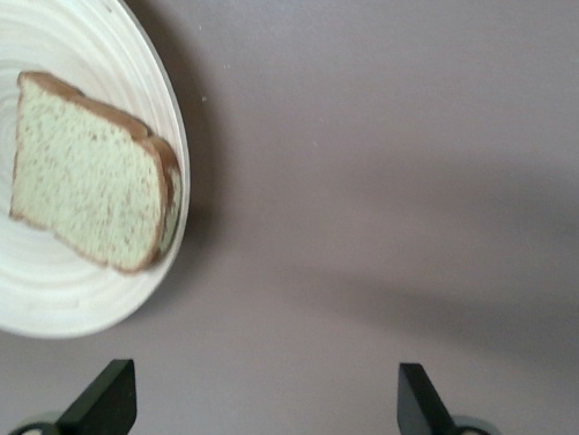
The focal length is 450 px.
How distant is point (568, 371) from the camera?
31.4cm

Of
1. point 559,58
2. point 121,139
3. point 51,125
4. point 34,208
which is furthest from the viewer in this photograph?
point 34,208

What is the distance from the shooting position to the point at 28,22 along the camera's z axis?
1.024 ft

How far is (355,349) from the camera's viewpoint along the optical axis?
0.35 meters

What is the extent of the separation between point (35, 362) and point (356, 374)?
31.1 cm

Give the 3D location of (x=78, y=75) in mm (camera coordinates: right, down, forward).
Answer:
(-151, -101, 320)

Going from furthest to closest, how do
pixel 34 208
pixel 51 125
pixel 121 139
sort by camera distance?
1. pixel 34 208
2. pixel 51 125
3. pixel 121 139

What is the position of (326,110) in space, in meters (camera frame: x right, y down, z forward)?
(0.025, -0.072, 0.301)

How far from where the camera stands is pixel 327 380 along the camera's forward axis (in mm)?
364

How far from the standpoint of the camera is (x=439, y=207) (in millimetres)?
302

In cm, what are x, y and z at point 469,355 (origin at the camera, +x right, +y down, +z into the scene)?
(13.3, 10.2, 32.8)

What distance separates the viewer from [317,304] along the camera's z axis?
1.135ft

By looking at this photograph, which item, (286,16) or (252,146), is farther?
(252,146)

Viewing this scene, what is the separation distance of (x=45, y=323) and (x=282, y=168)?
0.24 meters

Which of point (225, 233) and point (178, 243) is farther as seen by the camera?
point (225, 233)

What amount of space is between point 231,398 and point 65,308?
0.16 m

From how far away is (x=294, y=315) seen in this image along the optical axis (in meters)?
0.35

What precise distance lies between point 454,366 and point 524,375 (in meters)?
0.05

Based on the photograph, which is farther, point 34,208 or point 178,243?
point 34,208

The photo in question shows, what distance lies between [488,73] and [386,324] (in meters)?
0.19

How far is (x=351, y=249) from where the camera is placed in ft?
1.07

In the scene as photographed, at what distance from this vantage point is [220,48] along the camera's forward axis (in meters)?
0.31

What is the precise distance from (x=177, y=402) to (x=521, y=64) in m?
0.38
